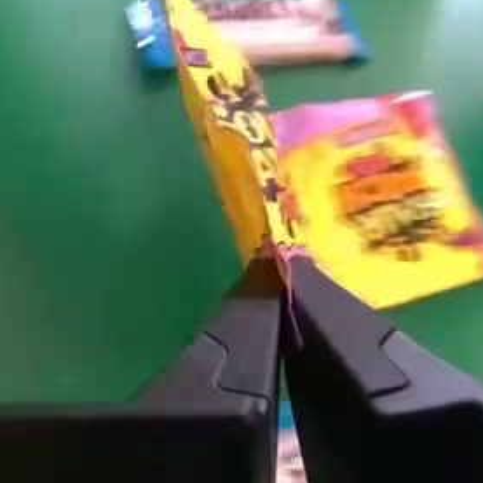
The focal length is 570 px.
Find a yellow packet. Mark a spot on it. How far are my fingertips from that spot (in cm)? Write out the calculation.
Where the fingertips would meet: at (285, 281), depth ≈ 10.9 cm
Yellow packet: at (218, 81), depth ≈ 11.2 cm
Forward = object depth - fingertip depth = 11.2 - 10.9 = 0.3 cm
Right of the fingertips ≈ -1.3 cm
Down from the fingertips ≈ -3.9 cm
Total distance = √(forward² + right² + down²) = √(0.3² + (-1.3)² + (-3.9)²) = 4.1 cm
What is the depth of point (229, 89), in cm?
11.3
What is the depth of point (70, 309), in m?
0.155
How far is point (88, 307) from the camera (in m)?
0.156
